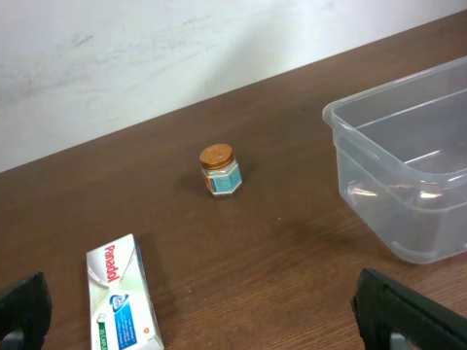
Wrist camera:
Is the box seen at <423, 129> less or more of a hazard to an arm working on the right side of the view than to one on the left?
Answer:
More.
A puck slides from the box seen at <423, 129> horizontally toward the right border of the image. Will it go over the image's central vertical line?
Answer:
No.
If a marble started at the small white carton seen at <123, 321> and rolled straight toward the right edge of the photo, would it cross the photo's centre line?
Answer:
Yes.
